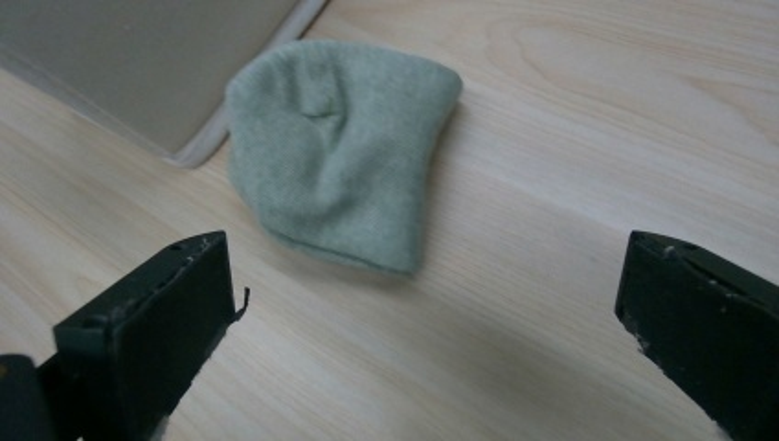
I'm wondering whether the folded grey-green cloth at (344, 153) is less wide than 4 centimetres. no
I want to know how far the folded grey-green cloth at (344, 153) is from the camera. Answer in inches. 5.5 inches.
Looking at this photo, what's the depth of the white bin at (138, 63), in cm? It's about 14.7 centimetres away.
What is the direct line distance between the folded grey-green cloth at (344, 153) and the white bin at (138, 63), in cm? About 8.5 centimetres.
